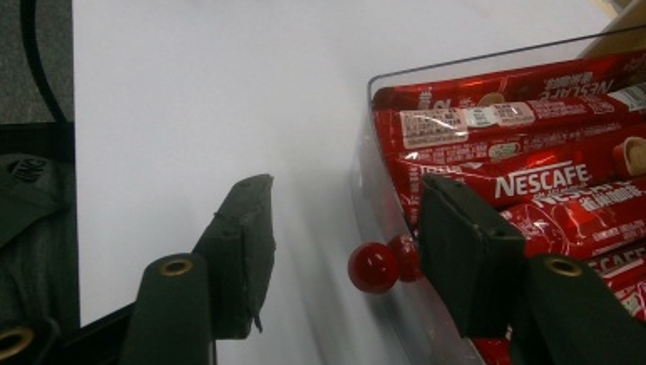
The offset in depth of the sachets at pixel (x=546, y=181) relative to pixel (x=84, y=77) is -4.4 cm.
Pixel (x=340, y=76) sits 22.2 cm from the camera.
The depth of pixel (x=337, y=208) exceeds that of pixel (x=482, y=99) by 3.6 cm.
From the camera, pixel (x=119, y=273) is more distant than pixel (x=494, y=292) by 5.9 cm.
